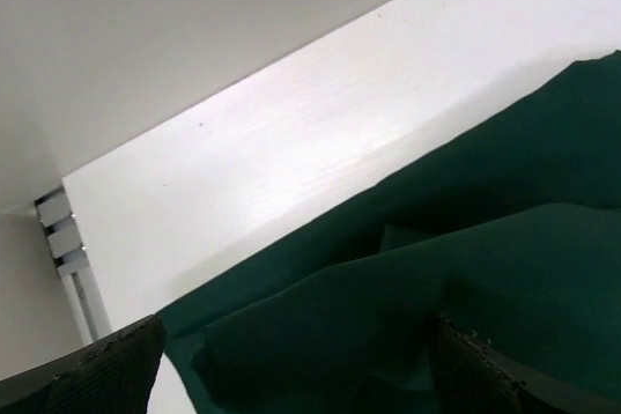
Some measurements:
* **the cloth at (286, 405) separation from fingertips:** 3.3 cm
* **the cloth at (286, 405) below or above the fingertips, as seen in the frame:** below
